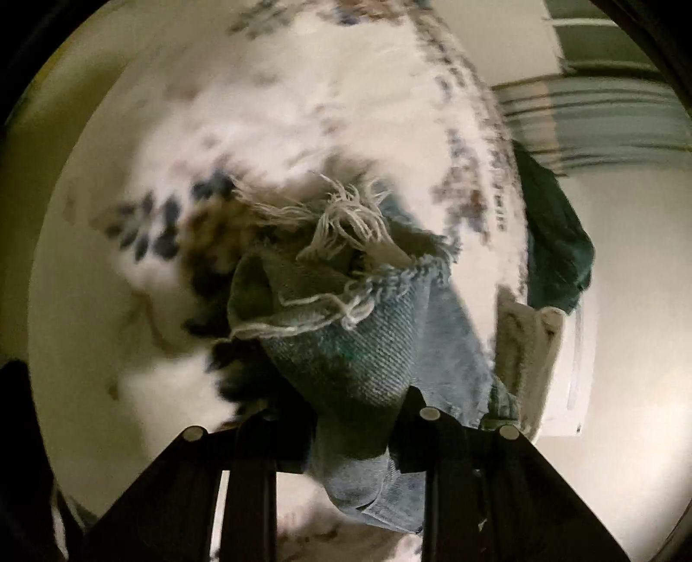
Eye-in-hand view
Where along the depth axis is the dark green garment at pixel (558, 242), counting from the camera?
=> ~88.4 cm
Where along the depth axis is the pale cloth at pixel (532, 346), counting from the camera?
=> ~38.6 cm
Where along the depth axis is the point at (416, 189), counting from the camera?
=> ~25.9 cm
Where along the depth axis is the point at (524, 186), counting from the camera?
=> ~99.3 cm
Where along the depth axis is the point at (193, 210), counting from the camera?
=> ~12.1 cm
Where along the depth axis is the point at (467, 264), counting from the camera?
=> ~34.9 cm
